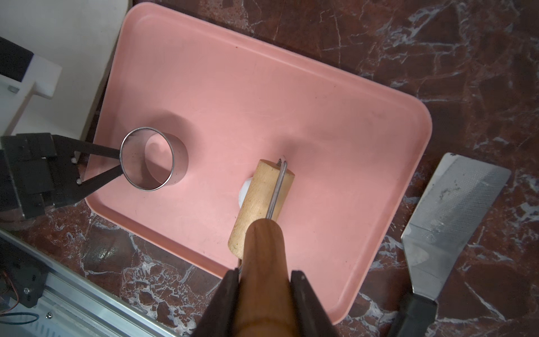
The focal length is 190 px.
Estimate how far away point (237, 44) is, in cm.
22.9
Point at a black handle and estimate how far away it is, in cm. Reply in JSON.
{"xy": [416, 316], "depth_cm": 20.6}
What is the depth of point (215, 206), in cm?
25.0
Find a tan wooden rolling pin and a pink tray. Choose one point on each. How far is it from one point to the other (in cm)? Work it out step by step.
Tan wooden rolling pin: pixel (253, 209), depth ≈ 18.0 cm
Pink tray: pixel (249, 102), depth ≈ 23.2 cm
Offset across the image ≈ 11.3 cm
Depth offset = 23.2 - 18.0 = 5.2 cm
Distance = √(offset across the image² + depth offset²) = √(11.3² + 5.2²) = 12.4 cm
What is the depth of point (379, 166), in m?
0.217
